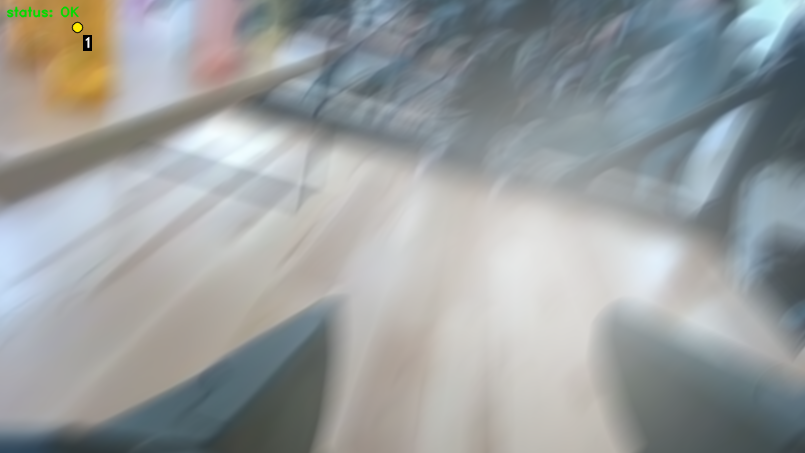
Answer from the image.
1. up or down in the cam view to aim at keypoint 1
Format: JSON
{"estimate": "up"}
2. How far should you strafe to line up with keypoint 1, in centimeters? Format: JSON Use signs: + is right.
{"right_cm": -15.1}
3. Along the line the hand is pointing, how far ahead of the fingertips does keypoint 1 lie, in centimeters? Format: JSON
{"estimate_cm": 12.3}
